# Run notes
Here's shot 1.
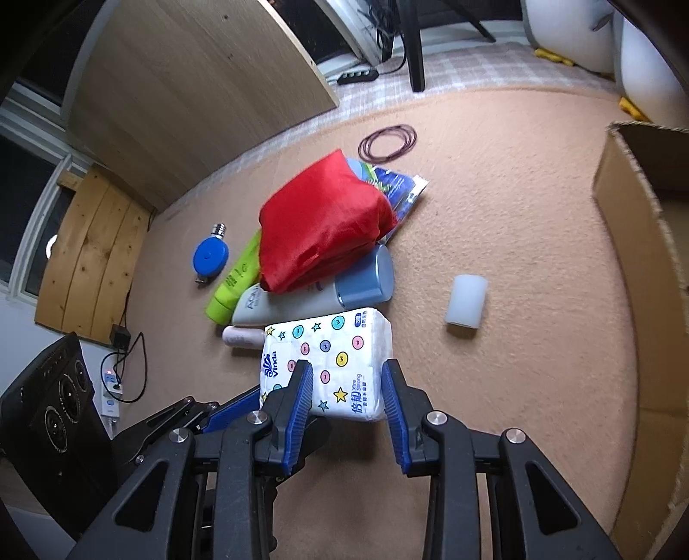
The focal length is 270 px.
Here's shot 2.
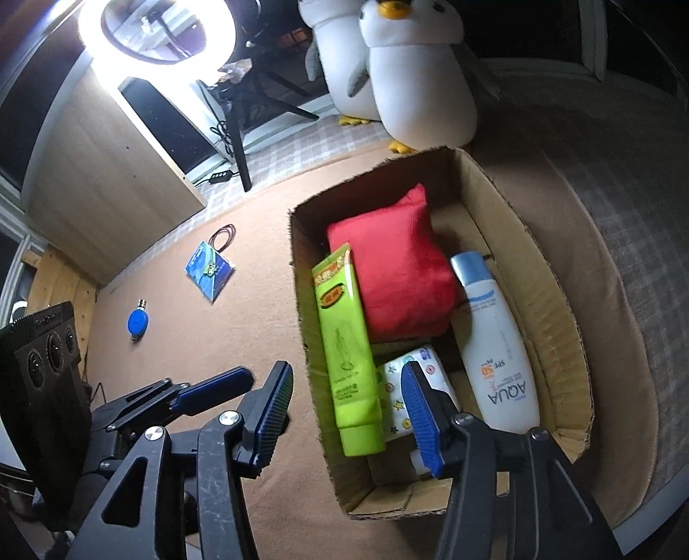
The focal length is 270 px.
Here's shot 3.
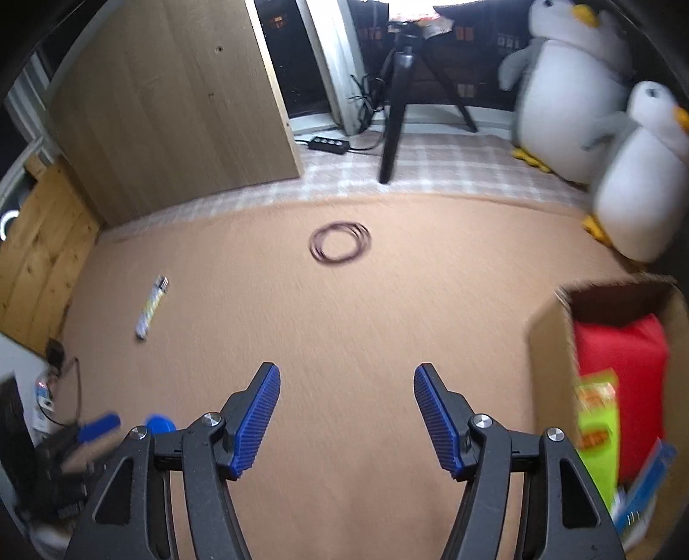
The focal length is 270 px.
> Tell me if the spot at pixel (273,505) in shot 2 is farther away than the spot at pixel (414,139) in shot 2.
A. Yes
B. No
B
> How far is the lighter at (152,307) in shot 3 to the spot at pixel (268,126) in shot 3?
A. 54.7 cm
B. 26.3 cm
B
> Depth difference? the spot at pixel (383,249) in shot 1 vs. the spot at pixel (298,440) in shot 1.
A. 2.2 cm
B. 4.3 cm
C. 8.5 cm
C
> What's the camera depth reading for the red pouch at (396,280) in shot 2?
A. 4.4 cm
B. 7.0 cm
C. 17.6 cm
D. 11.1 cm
C
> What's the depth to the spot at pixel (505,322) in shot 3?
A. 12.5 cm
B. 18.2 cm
B
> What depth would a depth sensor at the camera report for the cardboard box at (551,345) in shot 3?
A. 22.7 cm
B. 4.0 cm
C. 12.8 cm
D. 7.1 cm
C
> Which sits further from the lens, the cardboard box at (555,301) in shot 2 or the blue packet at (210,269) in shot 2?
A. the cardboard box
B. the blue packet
B
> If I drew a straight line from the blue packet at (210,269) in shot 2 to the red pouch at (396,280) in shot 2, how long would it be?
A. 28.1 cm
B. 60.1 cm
A
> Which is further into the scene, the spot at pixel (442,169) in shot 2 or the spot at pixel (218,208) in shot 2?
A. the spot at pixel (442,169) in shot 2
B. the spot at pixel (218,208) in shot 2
B
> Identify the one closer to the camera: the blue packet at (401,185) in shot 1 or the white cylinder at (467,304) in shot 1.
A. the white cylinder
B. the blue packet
A
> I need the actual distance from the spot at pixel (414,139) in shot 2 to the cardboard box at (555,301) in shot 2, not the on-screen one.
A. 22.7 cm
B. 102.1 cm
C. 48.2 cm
A
